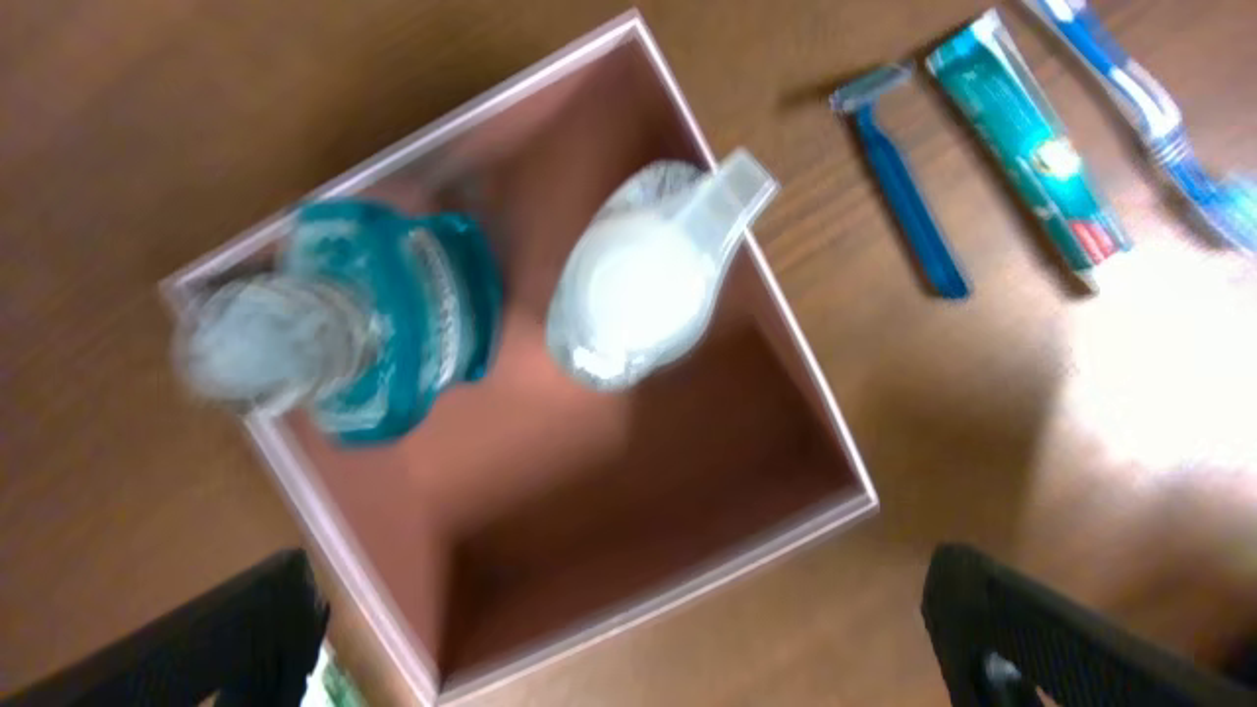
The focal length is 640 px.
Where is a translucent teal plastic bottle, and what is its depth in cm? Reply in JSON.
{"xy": [376, 325], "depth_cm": 17.9}
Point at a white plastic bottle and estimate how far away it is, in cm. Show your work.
Position in the image: (629, 295)
Edge pixels: (587, 228), (718, 294)
Size in pixels = √((718 − 587)² + (294 − 228)²) = 147 px
Actual size ≈ 3.7 cm
Depth = focal length × actual size / size in pixels = 640 × 3.7 / 147 = 16.1 cm
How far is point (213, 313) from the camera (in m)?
0.143
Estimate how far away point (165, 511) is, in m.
0.344
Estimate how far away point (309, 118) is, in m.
0.310
